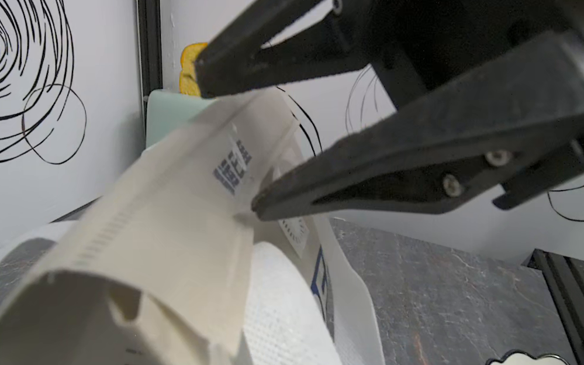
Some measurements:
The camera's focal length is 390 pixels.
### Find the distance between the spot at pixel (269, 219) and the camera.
In camera coordinates, the spot at pixel (269, 219) has a depth of 11.0 cm.

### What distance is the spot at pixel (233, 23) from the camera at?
The depth of the spot at pixel (233, 23) is 11.1 cm.

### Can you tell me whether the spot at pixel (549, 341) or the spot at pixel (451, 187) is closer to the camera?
In the depth comparison of the spot at pixel (549, 341) and the spot at pixel (451, 187), the closer one is the spot at pixel (451, 187).

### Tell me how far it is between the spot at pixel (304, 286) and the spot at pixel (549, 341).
The 3D distance between the spot at pixel (304, 286) and the spot at pixel (549, 341) comes to 48.5 cm.

